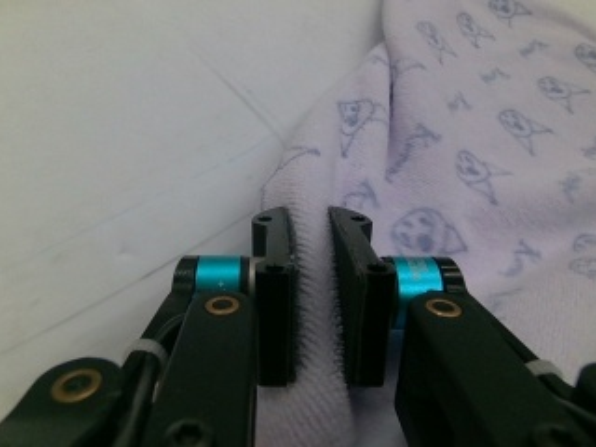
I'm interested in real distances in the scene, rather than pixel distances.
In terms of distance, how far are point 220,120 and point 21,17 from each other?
4.43 inches

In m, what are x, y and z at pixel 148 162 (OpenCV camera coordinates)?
(-0.057, -0.023, 0.149)

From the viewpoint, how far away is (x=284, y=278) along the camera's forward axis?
79 millimetres

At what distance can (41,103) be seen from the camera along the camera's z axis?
15.4 cm

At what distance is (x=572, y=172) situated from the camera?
7.62 inches

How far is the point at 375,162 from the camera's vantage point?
165 millimetres

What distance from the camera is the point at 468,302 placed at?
0.07 metres

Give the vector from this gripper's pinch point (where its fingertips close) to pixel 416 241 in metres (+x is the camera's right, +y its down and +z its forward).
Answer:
(0.039, -0.001, 0.027)

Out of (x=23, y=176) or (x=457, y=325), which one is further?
(x=23, y=176)

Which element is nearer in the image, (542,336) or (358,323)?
(358,323)

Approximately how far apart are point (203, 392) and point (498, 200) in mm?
153

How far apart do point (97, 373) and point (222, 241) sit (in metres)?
0.08

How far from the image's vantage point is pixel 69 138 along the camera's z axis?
5.81 inches

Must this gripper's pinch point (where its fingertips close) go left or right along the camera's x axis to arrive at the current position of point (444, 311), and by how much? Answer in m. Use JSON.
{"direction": "right", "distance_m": 0.025}

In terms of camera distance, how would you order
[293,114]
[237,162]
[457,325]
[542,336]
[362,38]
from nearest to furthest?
1. [457,325]
2. [542,336]
3. [237,162]
4. [293,114]
5. [362,38]

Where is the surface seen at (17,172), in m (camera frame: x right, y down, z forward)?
(-0.098, -0.018, 0.134)

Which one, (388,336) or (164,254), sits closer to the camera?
(388,336)

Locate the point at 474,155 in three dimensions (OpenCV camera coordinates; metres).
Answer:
(0.077, -0.030, 0.184)

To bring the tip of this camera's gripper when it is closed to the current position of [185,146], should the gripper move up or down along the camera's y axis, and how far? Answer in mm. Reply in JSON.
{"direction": "up", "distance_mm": 38}

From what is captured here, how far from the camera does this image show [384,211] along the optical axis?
150mm

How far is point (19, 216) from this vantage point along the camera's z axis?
0.411ft

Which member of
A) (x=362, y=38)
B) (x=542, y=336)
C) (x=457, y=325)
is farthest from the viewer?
(x=362, y=38)

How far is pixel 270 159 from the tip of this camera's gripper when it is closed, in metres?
0.06

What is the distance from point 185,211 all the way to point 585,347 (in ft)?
0.43

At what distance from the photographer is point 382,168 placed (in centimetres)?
16.5

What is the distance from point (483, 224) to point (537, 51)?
0.532 feet

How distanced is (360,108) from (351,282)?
11.3 centimetres
